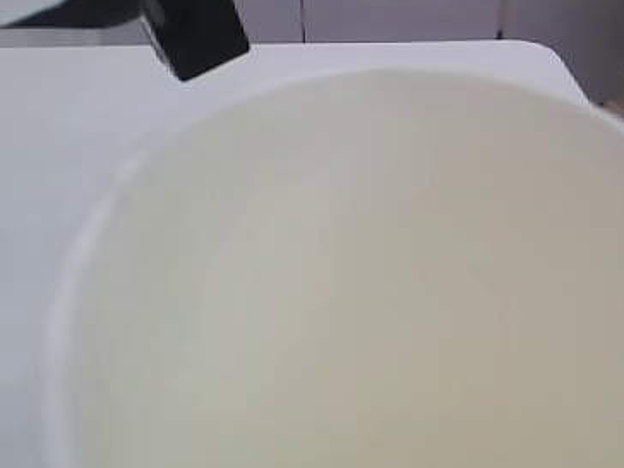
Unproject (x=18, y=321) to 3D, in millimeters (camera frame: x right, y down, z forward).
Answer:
(-116, 35, 347)

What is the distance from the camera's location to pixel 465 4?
1893mm

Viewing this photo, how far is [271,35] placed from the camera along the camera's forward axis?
1.830m

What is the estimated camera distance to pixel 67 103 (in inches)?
20.27

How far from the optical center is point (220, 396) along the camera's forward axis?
0.346 feet

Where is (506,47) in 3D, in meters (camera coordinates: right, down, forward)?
(0.135, -0.130, 0.578)

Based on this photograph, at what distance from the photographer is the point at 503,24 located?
1979 mm

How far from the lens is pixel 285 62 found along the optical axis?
1.853ft

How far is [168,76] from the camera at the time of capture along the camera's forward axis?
0.548m

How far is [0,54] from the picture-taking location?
58.3 centimetres

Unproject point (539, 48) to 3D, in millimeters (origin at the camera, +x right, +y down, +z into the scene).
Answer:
(156, -128, 571)

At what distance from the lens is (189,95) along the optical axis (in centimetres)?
52.2
